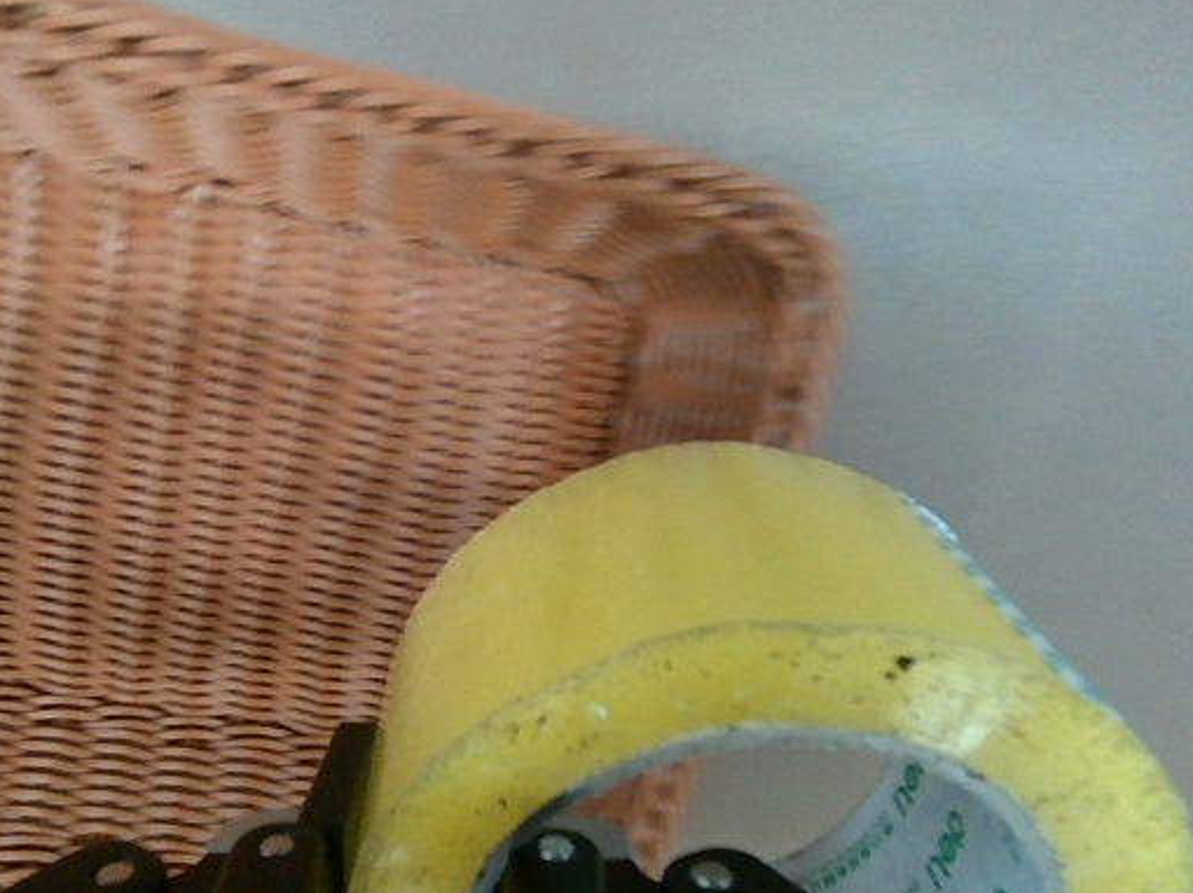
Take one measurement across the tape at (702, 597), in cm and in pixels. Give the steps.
Actual size ≈ 9.1 cm
Edge pixels: (384, 731), (1128, 731)
Apparent size = 1128 − 384 = 744 px
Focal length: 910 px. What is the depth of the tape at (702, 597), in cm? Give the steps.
Distance from the camera = focal length × actual size / apparent size = 910 × 9.1 / 744 = 11.1 cm
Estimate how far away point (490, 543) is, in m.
0.142
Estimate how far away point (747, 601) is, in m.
0.102
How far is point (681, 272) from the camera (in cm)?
24.8
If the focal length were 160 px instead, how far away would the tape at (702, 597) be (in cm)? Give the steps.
Distance from the camera = focal length × actual size / apparent size = 160 × 9.1 / 744 = 2.0 cm
